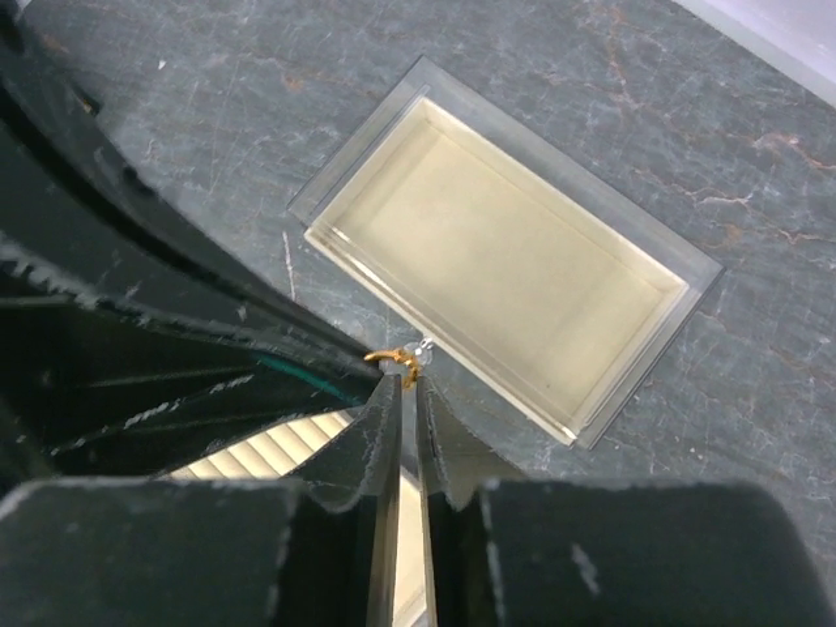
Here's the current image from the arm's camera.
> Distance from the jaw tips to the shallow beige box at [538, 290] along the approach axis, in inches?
7 in
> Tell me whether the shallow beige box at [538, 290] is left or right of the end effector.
right
